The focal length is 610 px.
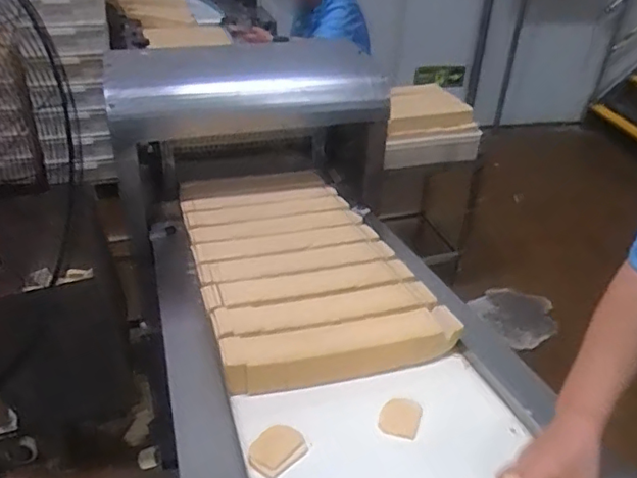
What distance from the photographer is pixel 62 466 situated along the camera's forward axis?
6.163 feet

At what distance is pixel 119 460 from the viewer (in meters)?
1.900

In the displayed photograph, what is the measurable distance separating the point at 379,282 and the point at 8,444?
1356 mm

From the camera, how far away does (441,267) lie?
2.658 meters

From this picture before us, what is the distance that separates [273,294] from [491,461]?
0.470m

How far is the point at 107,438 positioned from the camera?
193.3 cm

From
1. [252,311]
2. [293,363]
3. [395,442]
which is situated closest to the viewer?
[395,442]

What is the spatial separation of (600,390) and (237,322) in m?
0.557

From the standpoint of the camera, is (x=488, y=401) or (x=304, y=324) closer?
(x=488, y=401)

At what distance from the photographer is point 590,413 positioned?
0.706 metres

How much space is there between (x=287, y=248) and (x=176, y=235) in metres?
0.330

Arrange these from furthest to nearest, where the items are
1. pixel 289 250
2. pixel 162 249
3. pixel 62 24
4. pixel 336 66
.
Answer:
pixel 62 24
pixel 336 66
pixel 162 249
pixel 289 250

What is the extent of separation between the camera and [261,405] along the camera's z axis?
905 mm

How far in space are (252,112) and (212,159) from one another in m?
0.328

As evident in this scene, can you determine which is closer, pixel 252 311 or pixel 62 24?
pixel 252 311

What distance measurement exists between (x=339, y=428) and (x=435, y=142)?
63.76 inches

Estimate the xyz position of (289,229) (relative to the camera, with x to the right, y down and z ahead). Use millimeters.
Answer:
(-65, -22, 1359)

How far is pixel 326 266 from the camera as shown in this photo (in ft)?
3.893

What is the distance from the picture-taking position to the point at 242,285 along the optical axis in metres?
1.116

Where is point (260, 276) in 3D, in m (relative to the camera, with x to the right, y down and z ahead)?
(-0.110, 0.071, 1.155)

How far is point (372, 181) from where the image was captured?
1.618 m

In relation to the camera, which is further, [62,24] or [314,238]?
[62,24]

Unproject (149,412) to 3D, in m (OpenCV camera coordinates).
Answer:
(-0.551, 0.564, 1.982)
